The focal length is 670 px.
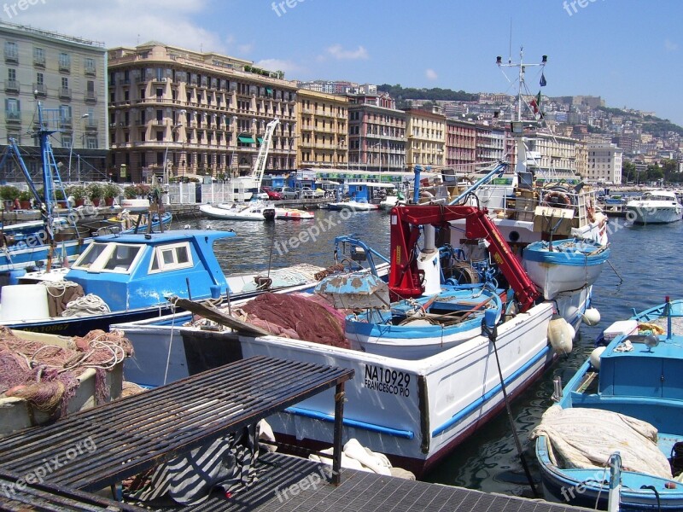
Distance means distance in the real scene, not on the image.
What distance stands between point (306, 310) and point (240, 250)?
28.4 meters

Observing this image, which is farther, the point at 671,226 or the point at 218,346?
the point at 671,226

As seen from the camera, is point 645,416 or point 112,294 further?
point 112,294

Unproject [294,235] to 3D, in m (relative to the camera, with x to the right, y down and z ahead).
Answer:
(-3.44, -1.46, 48.84)

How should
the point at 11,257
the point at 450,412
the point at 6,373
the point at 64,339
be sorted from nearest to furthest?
the point at 6,373
the point at 64,339
the point at 450,412
the point at 11,257

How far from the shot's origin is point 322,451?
7719 millimetres

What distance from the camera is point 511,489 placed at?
984 centimetres

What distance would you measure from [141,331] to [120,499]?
5.24 metres

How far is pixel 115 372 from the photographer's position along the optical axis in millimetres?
7477

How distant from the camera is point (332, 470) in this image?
6.59 metres

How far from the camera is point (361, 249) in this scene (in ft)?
47.4

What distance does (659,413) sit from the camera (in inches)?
396

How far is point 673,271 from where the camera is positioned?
33250mm

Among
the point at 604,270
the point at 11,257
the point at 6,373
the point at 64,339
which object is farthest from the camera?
the point at 604,270

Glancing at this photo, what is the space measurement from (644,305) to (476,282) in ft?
39.5

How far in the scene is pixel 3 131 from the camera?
199 ft

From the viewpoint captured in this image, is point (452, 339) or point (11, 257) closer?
point (452, 339)

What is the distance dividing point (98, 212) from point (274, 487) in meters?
45.2

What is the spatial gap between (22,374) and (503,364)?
25.1ft

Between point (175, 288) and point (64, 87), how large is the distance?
5868cm

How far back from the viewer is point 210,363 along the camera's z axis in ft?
33.6

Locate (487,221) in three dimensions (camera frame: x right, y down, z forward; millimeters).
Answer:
(2887, -686, 13328)

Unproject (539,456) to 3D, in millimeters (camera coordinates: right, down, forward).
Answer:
(2513, 2546, 8547)
